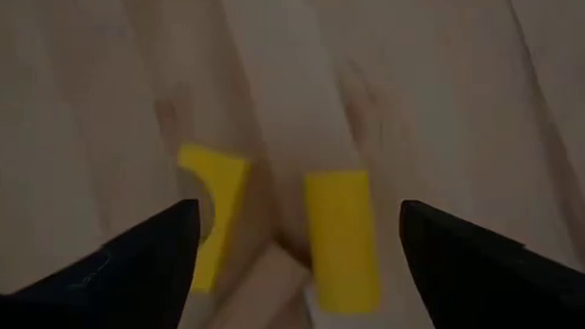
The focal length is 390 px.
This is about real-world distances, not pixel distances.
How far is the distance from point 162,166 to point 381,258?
0.393ft

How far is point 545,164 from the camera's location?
0.635 feet

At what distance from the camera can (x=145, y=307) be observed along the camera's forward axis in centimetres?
7.0

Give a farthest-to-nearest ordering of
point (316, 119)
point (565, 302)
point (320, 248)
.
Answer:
point (316, 119), point (320, 248), point (565, 302)

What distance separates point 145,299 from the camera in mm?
70

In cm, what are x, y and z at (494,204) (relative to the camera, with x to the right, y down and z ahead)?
(9.7, 1.9, 19.5)

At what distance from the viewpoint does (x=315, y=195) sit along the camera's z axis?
17.4 centimetres

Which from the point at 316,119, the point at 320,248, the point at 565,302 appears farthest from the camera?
the point at 316,119

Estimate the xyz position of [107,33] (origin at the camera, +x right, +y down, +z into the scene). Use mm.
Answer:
(-98, -69, 194)

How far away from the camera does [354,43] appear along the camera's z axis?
0.632 feet

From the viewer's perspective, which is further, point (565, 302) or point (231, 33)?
point (231, 33)

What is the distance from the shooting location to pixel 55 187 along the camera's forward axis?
19.8 centimetres

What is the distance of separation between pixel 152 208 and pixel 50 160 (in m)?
0.062

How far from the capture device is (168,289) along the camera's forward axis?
81mm

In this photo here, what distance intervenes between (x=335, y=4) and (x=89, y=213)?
0.167 metres

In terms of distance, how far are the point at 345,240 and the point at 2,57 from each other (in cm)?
20.3

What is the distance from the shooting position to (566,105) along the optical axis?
0.631ft

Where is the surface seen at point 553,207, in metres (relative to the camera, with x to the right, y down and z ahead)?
(0.125, 0.020, 0.194)

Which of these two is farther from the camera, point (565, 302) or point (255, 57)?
point (255, 57)

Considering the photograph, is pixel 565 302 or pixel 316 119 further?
pixel 316 119

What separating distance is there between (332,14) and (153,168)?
0.393ft

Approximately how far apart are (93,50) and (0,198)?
96 millimetres

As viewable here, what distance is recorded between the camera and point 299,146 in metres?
0.195
